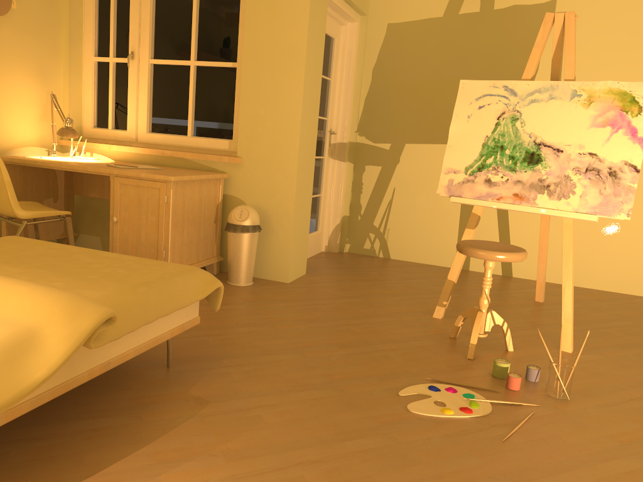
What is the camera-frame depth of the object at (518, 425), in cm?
210.9
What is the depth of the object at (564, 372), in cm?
240.1
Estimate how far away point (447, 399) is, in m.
2.272
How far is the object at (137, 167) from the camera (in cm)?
372.8
